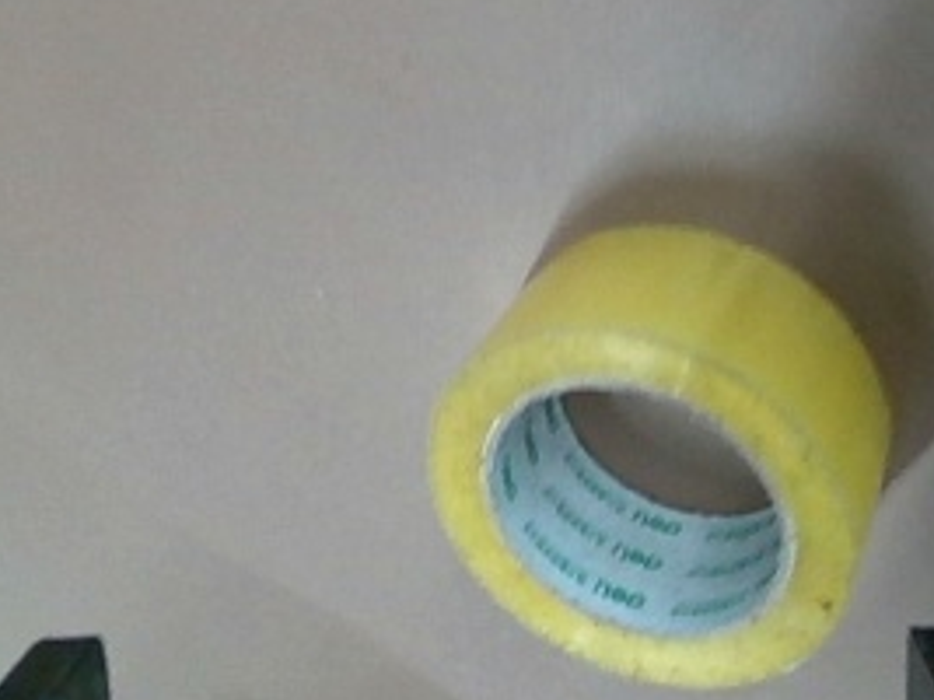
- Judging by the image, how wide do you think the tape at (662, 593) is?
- 102 millimeters
